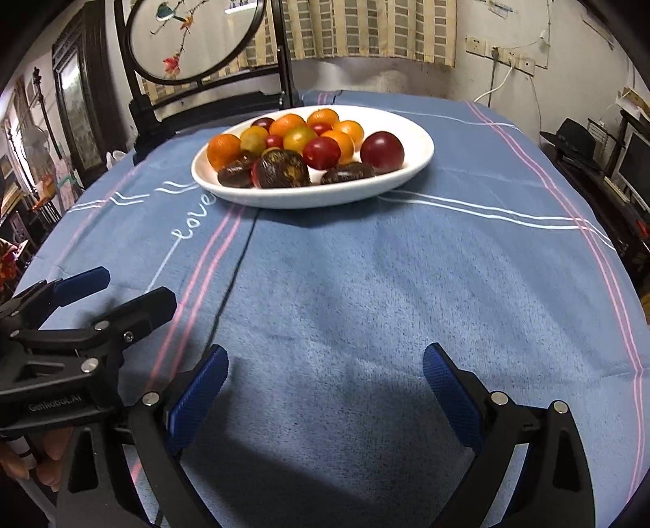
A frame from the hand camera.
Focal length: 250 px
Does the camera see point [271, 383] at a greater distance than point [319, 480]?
yes
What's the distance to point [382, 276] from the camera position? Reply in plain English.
In this image, the depth of point [382, 276] is roughly 14.9 cm.
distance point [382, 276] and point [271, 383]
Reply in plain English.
The direct distance between point [382, 276] and point [271, 383] works out to 8.8 cm.
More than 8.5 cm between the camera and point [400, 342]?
yes
